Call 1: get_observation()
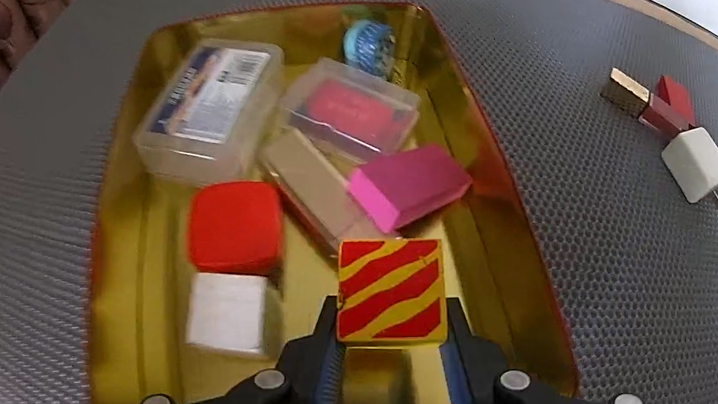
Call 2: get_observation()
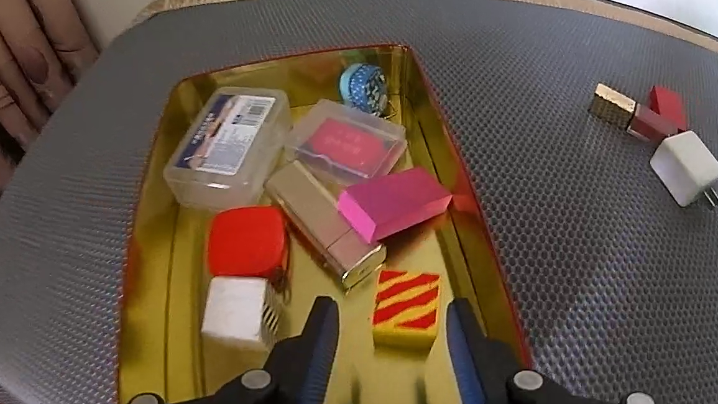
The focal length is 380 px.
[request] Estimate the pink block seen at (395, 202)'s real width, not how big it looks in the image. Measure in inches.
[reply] 1.2
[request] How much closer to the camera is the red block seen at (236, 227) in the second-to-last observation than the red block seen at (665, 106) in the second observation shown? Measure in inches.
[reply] 4.3
